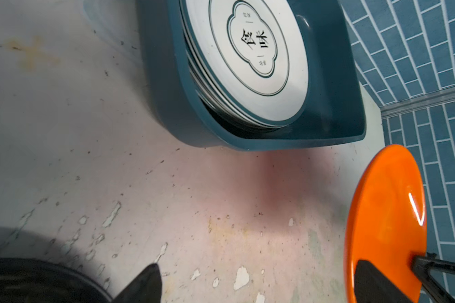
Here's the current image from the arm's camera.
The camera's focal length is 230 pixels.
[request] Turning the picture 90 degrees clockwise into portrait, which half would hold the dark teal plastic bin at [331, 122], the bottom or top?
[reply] bottom
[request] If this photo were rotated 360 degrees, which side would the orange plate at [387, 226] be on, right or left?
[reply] right
